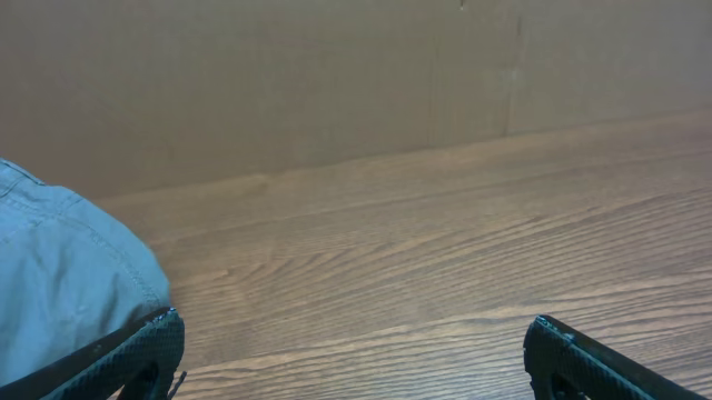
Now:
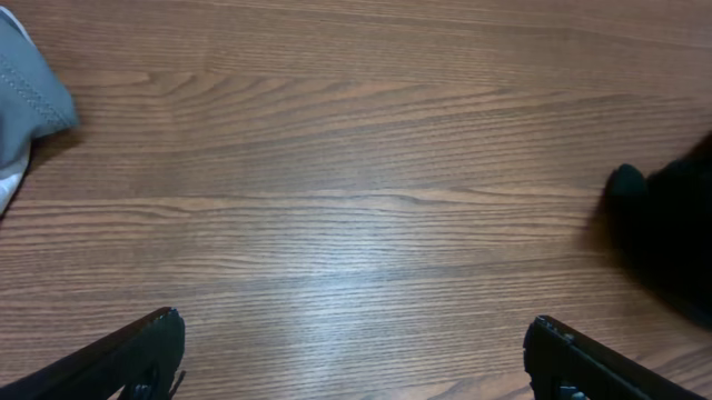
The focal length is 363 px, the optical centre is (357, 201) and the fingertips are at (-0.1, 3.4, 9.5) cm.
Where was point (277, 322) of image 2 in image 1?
out of view
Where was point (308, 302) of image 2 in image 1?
out of view
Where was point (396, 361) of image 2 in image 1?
out of view
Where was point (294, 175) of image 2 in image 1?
[356, 320]
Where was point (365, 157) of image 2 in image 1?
[422, 293]
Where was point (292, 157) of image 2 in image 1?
[351, 306]
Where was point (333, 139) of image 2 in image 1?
[388, 285]
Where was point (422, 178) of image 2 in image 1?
[487, 300]
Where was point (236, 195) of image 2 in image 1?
[301, 347]
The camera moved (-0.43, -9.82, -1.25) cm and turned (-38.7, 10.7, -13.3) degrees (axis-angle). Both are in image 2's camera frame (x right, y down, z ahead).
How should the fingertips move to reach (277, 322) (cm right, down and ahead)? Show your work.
Same point in image 1: out of view, so can't triangulate
Estimated depth ≈ 27.0 cm
Right of the camera = (x - centre x) × depth / focal length = (277 - 357) × 27.0 / 363 = -6.0 cm
Down from the camera = (y - centre y) × depth / focal length = (322 - 201) × 27.0 / 363 = 9.0 cm
Offset = (right, down, depth) - fingertips = (-6.0, 9.0, 27.0) - (-0.1, 3.4, 9.5) = (-5.9, 5.6, 17.5) cm
Would closing now pinch that exact spot? no
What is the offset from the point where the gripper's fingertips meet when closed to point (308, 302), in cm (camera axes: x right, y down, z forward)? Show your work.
Same point in image 1: out of view, so can't triangulate
Estimated depth ≈ 27.9 cm
Right of the camera = (x - centre x) × depth / focal length = (308 - 357) × 27.9 / 363 = -3.8 cm
Down from the camera = (y - centre y) × depth / focal length = (302 - 201) × 27.9 / 363 = 7.8 cm
Offset = (right, down, depth) - fingertips = (-3.8, 7.8, 27.9) - (-0.1, 3.4, 9.5) = (-3.7, 4.4, 18.4) cm
Would closing now pinch that exact spot? no
